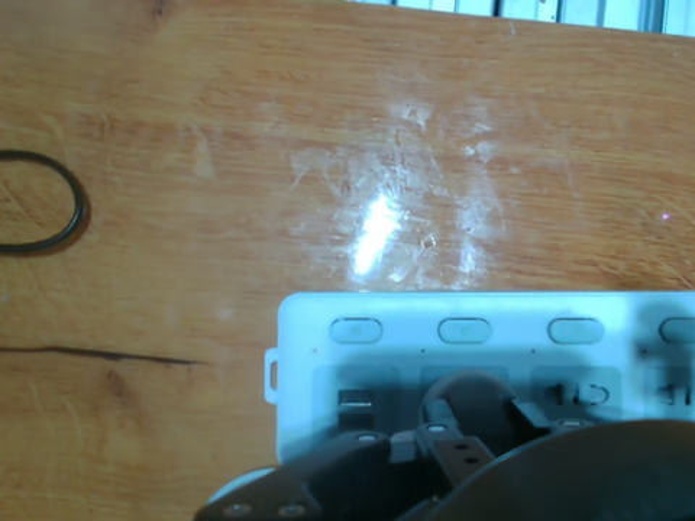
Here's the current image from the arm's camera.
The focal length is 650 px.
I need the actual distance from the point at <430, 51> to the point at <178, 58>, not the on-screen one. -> Straight line: 11.2 centimeters.
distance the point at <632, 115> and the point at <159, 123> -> Around 20.8 centimeters.
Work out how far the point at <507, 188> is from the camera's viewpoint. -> It's roughly 28.5 centimeters from the lens.
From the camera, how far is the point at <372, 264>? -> 28.7 centimeters, roughly.
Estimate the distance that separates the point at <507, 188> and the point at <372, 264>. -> Approximately 6.8 centimeters.
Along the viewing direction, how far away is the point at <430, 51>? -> The depth is 29.1 centimeters.
